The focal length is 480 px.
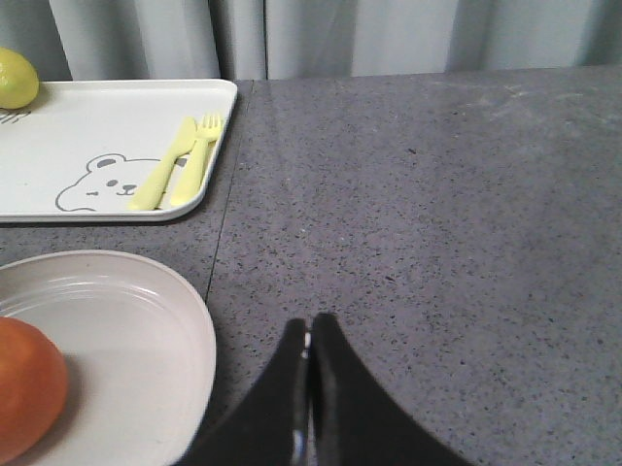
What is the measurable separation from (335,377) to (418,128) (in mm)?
448

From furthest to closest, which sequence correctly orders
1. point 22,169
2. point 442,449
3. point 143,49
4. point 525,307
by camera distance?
1. point 143,49
2. point 22,169
3. point 525,307
4. point 442,449

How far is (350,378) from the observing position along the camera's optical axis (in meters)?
0.084

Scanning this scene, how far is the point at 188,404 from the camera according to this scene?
0.252 m

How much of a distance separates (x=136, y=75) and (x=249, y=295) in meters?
0.453

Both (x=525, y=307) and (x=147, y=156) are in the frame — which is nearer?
(x=525, y=307)

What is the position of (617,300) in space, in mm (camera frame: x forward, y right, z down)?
(307, 197, 50)

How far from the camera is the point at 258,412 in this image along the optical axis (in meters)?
0.074

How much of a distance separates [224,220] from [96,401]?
0.539 ft

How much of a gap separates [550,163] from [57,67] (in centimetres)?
60.8

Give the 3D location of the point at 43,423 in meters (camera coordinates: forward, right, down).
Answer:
(0.228, -0.125, 0.096)

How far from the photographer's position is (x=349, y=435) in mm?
67

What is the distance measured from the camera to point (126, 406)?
26.0cm

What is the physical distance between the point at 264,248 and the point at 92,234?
0.455 feet

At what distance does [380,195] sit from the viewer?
0.408 m

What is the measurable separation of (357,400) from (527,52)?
661 mm

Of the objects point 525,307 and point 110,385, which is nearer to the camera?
point 110,385

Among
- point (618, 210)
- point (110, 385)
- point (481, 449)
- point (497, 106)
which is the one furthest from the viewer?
point (497, 106)

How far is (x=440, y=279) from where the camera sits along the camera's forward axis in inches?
12.89

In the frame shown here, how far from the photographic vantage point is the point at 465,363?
0.898 feet

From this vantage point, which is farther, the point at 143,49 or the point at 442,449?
the point at 143,49

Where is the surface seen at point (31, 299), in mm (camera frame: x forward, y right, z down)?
(319, -182, 51)

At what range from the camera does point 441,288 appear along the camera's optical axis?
0.320m
